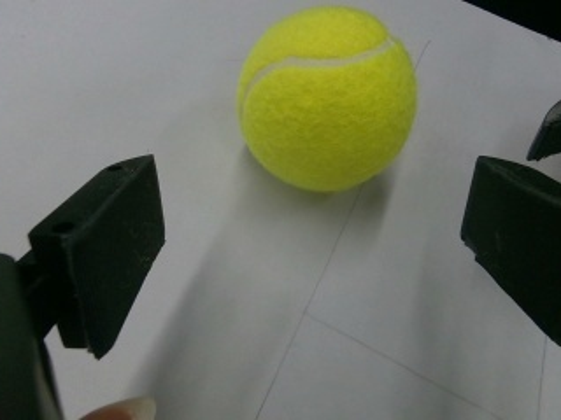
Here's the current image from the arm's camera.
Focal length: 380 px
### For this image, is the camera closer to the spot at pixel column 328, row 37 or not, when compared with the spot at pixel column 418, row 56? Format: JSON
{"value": true}

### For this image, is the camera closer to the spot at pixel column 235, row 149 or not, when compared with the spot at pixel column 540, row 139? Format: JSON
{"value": false}

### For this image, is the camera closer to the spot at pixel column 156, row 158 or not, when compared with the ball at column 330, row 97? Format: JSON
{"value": false}

